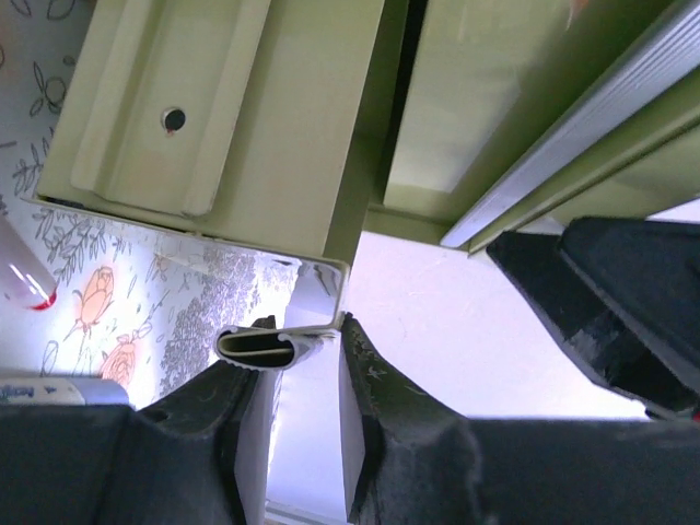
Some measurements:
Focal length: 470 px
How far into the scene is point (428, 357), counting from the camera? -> Point (428, 357) sits about 0.592 meters away.
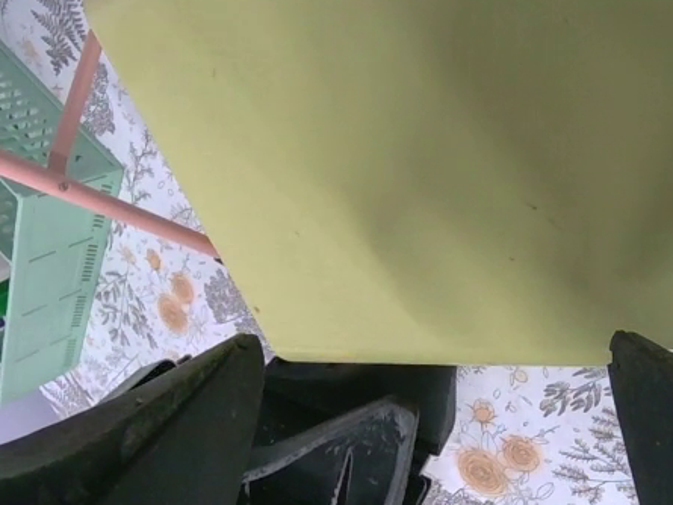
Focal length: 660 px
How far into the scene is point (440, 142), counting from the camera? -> Point (440, 142) sits about 0.157 meters away.
